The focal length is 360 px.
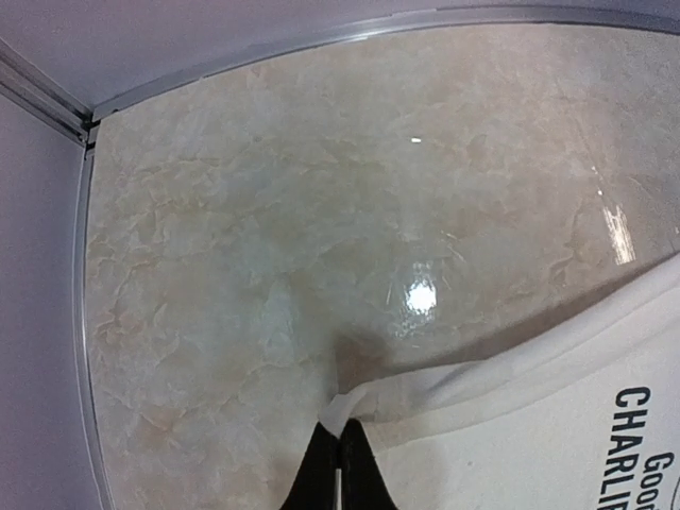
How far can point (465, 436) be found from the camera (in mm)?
189

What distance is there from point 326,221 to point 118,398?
0.721ft

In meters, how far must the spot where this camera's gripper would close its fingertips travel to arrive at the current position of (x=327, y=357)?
0.13

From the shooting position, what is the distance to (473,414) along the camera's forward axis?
19.1cm

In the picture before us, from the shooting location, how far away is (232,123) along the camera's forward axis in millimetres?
272

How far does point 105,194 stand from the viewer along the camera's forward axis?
280 mm

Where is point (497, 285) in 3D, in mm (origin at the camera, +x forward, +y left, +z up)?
(215, -102, -23)

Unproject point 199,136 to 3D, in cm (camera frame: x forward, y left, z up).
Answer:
(27.4, 11.4, 9.3)

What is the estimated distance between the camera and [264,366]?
22.7 cm

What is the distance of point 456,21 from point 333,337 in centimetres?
28.3

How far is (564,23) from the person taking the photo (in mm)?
250

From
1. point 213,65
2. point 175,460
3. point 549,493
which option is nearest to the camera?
point 549,493

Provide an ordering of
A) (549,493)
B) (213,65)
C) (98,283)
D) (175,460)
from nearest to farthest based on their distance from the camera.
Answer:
(549,493) → (175,460) → (98,283) → (213,65)

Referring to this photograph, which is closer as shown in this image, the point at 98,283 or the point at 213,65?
the point at 98,283

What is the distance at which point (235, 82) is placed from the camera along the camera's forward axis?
28.1 centimetres

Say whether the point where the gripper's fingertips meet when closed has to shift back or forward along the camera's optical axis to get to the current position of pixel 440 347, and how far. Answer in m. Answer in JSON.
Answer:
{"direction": "forward", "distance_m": 0.120}

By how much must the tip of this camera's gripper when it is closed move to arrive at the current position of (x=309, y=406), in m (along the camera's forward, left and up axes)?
(0.125, 0.018, -0.048)

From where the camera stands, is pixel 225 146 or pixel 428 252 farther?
pixel 225 146

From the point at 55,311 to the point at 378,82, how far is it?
368 millimetres

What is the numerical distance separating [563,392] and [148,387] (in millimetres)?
290

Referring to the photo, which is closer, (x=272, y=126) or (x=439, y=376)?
(x=439, y=376)

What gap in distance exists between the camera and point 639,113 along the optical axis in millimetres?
221

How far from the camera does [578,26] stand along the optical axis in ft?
0.81

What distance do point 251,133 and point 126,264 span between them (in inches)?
5.75

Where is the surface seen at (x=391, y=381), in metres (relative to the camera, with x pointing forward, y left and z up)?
(0.211, -0.033, -0.081)

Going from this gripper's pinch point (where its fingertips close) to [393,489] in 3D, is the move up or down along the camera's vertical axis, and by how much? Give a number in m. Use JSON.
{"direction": "down", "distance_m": 0.096}

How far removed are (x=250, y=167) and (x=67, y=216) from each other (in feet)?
0.78
